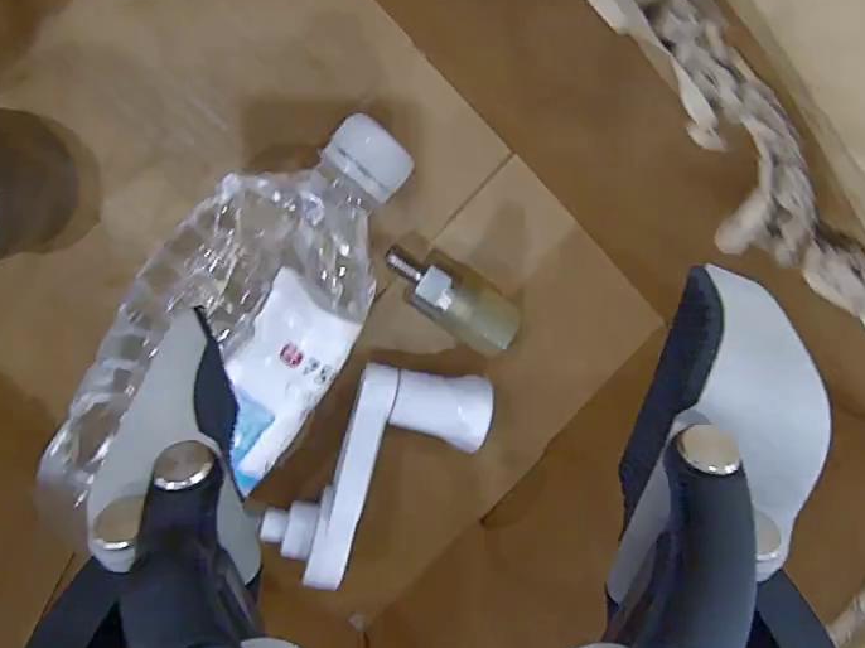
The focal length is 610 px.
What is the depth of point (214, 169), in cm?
23.3
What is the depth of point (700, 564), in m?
0.071
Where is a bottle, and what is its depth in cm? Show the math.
Pixel: (275, 260)
Edges: (140, 274), (324, 394)
Size in the image = √((324 - 140)² + (394 - 274)²) = 220 px
Real size ≈ 8.6 cm
Distance = focal length · real size / size in the image = 610 · 8.6 / 220 = 23.8 cm
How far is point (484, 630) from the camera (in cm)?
24.6
